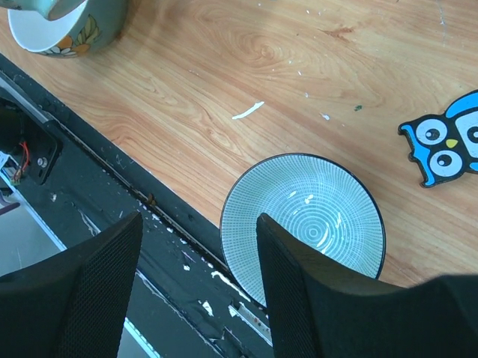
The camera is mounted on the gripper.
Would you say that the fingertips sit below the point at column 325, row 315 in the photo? No.
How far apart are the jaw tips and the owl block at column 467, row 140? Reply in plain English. The separation between the fingertips and the owl block at column 467, row 140 measures 18.6 centimetres.
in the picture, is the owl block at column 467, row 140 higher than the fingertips Yes.
